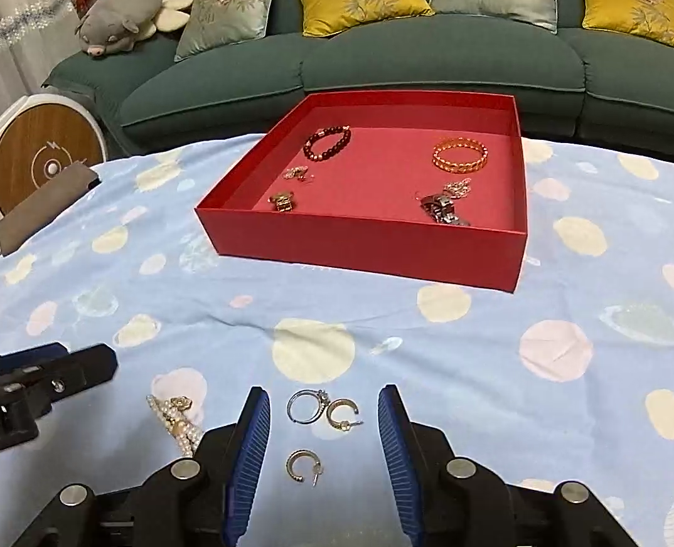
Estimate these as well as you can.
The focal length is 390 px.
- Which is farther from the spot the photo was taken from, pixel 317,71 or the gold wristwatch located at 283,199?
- pixel 317,71
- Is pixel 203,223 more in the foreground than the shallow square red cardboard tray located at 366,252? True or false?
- False
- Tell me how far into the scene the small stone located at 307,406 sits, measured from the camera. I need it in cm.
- Approximately 20.5 cm.
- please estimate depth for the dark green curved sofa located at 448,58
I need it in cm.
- Looks like 76.7 cm.
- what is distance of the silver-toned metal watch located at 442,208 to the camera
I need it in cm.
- It's 28.4 cm away.
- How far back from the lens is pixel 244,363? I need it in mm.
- It's about 234 mm away.
